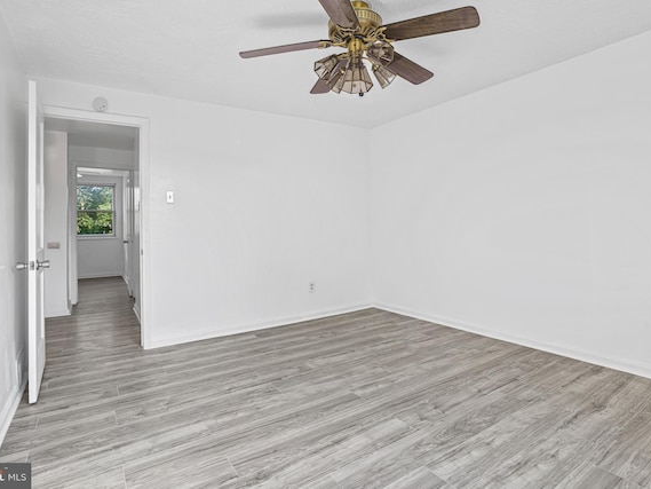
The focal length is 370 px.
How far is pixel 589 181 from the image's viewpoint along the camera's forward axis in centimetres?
300

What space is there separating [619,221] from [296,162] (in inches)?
123

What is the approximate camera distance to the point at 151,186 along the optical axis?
355cm

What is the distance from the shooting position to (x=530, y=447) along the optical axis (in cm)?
193

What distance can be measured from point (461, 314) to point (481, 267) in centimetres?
57

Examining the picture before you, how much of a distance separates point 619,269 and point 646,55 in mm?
1529

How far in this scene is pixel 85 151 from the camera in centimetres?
579

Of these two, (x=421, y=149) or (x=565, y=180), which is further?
(x=421, y=149)

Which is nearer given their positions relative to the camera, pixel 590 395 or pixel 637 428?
pixel 637 428

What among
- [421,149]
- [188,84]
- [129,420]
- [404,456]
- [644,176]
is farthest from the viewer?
[421,149]

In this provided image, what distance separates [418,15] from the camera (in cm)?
231

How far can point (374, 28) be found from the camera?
2.03 m

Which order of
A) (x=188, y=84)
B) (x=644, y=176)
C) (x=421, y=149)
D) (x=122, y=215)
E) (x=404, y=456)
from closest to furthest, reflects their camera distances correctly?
(x=404, y=456) < (x=644, y=176) < (x=188, y=84) < (x=421, y=149) < (x=122, y=215)

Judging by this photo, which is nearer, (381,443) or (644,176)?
(381,443)

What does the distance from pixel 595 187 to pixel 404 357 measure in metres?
2.03

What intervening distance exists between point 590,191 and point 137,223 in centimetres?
470

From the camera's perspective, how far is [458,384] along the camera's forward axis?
268cm

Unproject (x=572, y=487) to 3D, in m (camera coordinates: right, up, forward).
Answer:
(1.07, -1.05, 1.65)

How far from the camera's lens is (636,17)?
8.10ft

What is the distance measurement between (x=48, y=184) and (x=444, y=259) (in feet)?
16.4

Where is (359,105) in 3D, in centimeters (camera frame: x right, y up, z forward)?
(37, 150, 407)

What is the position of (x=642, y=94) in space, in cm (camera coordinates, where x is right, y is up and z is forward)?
(226, 107, 272)

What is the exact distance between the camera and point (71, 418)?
2.22 metres
